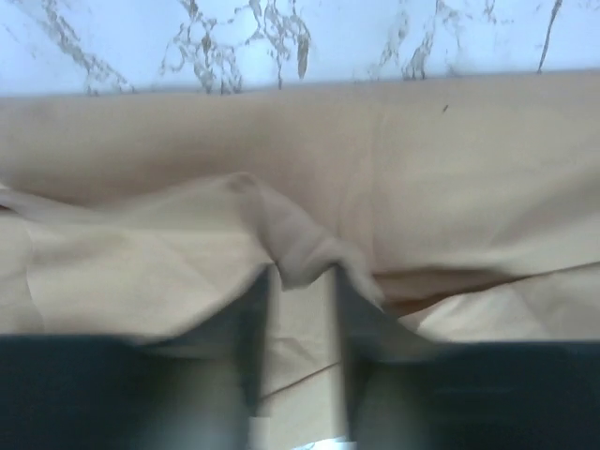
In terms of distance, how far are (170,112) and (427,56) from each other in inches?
5.44

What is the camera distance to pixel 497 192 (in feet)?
0.728

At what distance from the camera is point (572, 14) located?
19.8 centimetres

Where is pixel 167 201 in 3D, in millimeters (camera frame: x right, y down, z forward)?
(-71, -13, 188)

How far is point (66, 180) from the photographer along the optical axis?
0.618 feet

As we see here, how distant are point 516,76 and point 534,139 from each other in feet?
0.129

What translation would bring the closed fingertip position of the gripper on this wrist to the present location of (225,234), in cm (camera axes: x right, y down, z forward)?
(-4.1, -1.4, 5.0)

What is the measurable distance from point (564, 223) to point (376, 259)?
0.126 metres

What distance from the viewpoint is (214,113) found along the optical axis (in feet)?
0.620

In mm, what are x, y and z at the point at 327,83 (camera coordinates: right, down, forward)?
(12, -75, 194)

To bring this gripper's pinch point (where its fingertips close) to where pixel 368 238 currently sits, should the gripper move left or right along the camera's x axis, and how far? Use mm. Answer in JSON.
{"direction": "right", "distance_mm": 40}

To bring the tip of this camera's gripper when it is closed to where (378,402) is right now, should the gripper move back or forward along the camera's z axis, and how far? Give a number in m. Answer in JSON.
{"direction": "back", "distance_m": 0.083}

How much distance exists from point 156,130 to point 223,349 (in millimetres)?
149

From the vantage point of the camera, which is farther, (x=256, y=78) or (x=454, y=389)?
(x=256, y=78)

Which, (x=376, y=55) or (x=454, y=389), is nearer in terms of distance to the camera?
(x=454, y=389)

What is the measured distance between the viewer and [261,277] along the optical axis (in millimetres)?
130

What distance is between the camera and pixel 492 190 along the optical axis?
0.726ft

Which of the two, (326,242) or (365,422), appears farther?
(326,242)

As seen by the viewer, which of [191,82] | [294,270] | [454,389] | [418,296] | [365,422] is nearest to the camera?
[454,389]

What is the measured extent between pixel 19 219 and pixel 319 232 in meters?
0.157

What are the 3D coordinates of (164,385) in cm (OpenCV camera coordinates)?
(-1.9, 2.1, 4.8)

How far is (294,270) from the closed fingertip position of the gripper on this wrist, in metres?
0.057

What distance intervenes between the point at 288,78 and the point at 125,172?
3.87 inches

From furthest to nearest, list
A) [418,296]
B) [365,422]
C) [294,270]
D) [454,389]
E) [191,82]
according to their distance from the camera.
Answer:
[418,296] > [294,270] > [191,82] > [365,422] > [454,389]

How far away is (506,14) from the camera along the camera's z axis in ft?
0.636

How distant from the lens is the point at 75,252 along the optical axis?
19.3 centimetres

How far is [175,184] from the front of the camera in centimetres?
19.6
